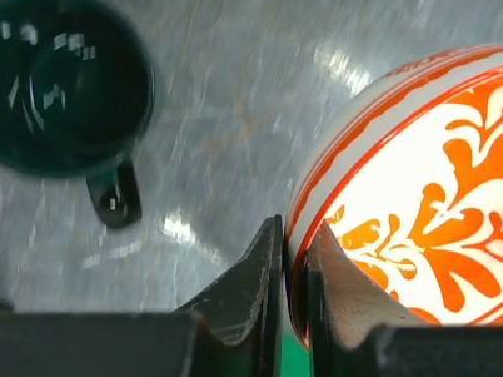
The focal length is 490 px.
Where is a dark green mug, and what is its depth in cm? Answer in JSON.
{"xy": [49, 79], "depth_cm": 29.1}
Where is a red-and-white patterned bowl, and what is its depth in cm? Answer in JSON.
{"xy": [474, 179], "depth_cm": 18.0}
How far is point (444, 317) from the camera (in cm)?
18.1
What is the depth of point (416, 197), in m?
0.182
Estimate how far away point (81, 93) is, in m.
0.295
